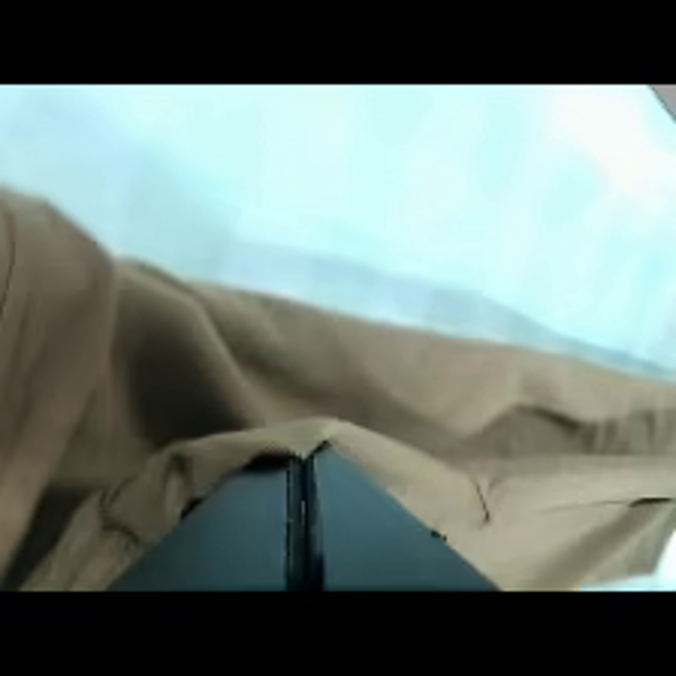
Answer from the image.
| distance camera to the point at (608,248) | 421mm |
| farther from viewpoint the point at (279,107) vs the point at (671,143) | the point at (671,143) |
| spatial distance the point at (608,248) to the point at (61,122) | 335mm |
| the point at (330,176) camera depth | 252mm |
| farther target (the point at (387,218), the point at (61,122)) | the point at (387,218) |
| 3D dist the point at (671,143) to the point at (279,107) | 319mm |
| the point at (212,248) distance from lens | 225mm |
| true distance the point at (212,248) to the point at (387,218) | 83mm |
